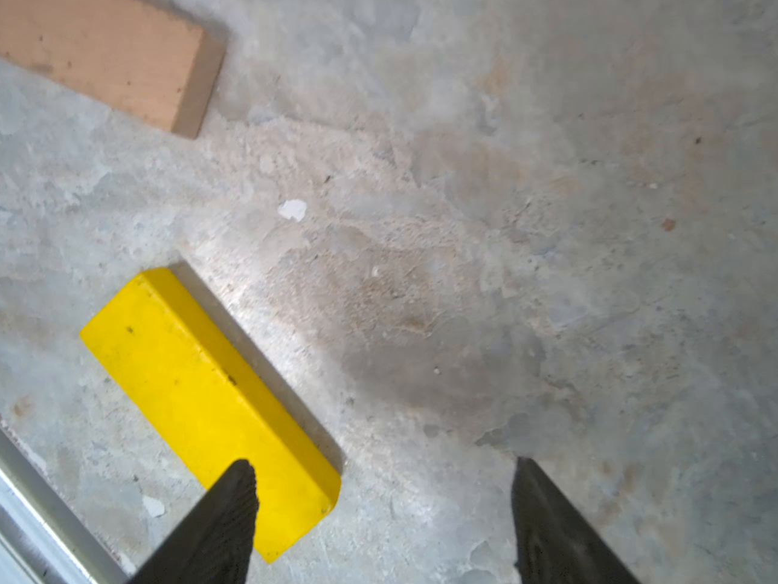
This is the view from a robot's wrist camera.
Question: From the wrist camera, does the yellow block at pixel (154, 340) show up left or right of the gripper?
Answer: Left.

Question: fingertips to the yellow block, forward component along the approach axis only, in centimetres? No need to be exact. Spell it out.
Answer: Four centimetres.

